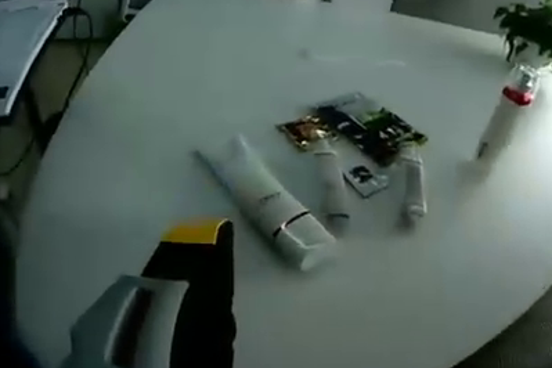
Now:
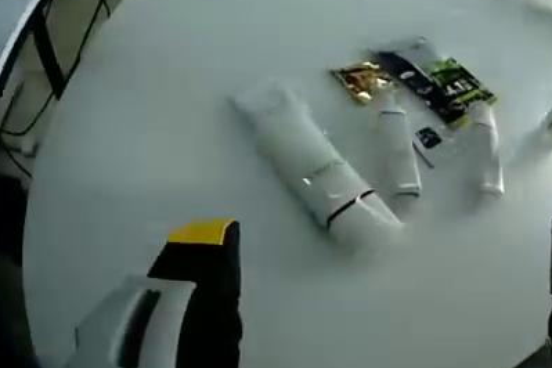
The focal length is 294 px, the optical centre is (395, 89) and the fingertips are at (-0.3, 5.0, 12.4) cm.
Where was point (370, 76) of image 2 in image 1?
[311, 128]
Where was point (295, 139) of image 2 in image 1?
[248, 177]
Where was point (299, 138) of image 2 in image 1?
[251, 176]
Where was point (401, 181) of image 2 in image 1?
[332, 206]
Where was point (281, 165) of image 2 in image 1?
[237, 198]
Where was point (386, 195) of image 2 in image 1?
[324, 220]
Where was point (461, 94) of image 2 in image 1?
[393, 138]
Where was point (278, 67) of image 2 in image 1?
[234, 122]
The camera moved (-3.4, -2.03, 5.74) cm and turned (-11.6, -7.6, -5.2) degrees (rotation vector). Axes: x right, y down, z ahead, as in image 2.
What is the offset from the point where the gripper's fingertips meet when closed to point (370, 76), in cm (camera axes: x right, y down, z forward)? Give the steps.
Same point in image 1: (311, 128)
Lens distortion: too large to triangulate
Depth by eye ≈ 34.4 cm
Right of the camera = (x - centre x) · depth / focal length = (370 - 395) · 34.4 / 294 = -2.9 cm
Down from the camera = (y - centre y) · depth / focal length = (76 - 89) · 34.4 / 294 = -1.5 cm
Offset = (right, down, depth) - fingertips = (-2.9, -1.5, 34.4) - (-0.3, 5.0, 12.4) = (-2.6, -6.5, 22.0) cm
Would closing now pinch that exact spot? no
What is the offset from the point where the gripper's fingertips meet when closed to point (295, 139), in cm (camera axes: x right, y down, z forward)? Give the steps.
Same point in image 1: (248, 177)
Lens distortion: too large to triangulate
Depth by eye ≈ 22.4 cm
Right of the camera ≈ -8.1 cm
Down from the camera ≈ 4.0 cm
Offset = (right, down, depth) - fingertips = (-8.1, 4.0, 22.4) - (-0.3, 5.0, 12.4) = (-7.8, -1.0, 10.0) cm
Would closing now pinch that exact spot? no
